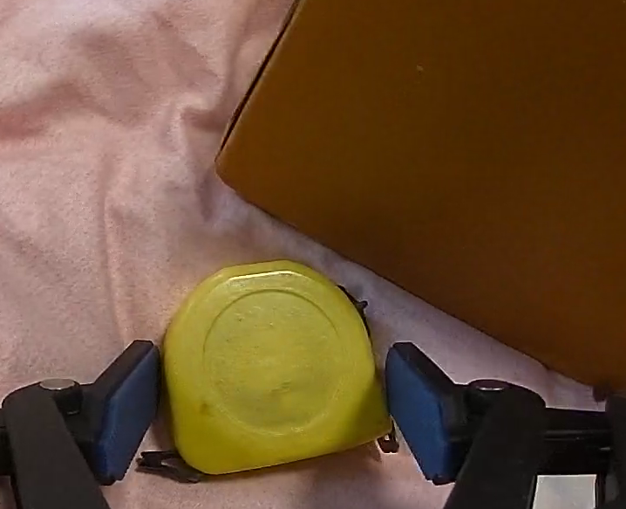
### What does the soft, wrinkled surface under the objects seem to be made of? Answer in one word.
Fabric

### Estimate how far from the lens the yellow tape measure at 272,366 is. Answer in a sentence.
That's 139 mm.

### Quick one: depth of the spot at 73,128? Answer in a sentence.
I'd say 162 mm.

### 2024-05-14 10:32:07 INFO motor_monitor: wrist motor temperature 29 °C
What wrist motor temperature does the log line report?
The log line reports a wrist motor temperature of 29 °C.

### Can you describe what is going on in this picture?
A yellow tape measure sits between the two blue-padded fingers of a black gripper. It rests on a wrinkled pale pink cloth, and a plain brown box-like object fills the upper right.

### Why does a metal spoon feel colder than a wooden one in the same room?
Metal conducts heat away from your hand faster than wood does.

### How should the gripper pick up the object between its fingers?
Squeeze its sides gently, then lift.

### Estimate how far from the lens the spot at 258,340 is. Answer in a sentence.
I'd say 140 mm.

